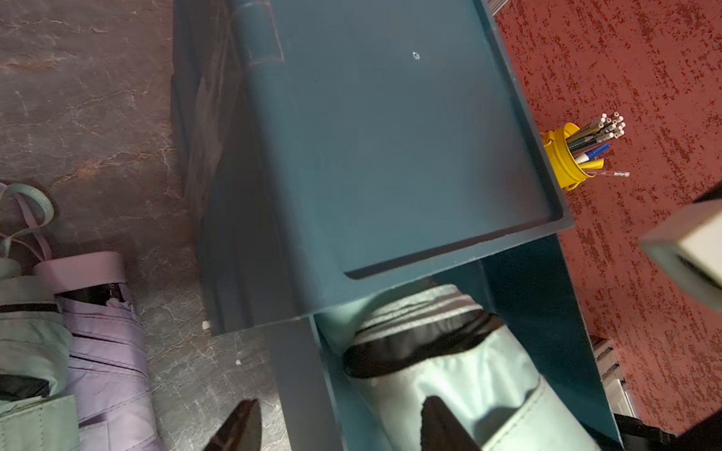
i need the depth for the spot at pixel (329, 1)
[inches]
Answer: Seen from the camera, the spot at pixel (329, 1) lies at a depth of 5.6 in.
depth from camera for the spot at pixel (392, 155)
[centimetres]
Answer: The camera sees the spot at pixel (392, 155) at a depth of 13.7 cm.
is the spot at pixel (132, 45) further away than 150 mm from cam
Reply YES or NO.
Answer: YES.
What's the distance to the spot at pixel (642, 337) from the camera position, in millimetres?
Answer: Seen from the camera, the spot at pixel (642, 337) lies at a depth of 607 mm.
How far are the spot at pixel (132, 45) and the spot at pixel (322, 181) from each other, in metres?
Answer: The real-world distance between the spot at pixel (132, 45) and the spot at pixel (322, 181) is approximately 0.338 m.
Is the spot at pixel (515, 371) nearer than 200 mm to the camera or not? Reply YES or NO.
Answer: YES.
